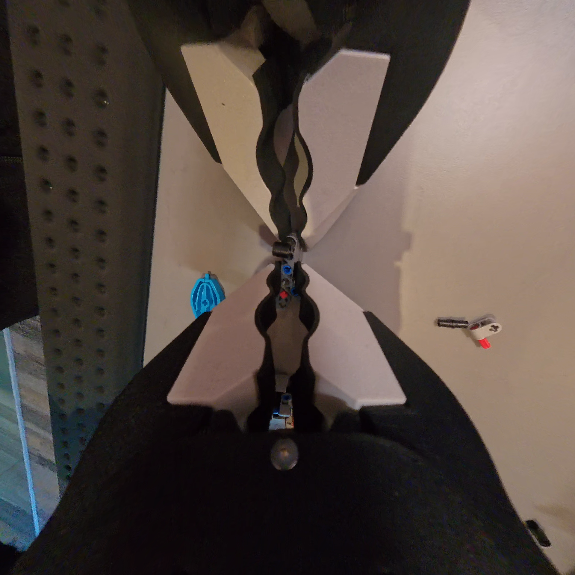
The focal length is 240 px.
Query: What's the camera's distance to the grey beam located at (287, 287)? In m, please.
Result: 0.148
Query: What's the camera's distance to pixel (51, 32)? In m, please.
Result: 0.142
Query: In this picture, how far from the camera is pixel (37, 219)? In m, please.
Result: 0.187
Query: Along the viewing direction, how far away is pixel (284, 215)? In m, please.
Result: 0.135
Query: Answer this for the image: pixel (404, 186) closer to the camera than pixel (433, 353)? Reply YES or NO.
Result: YES
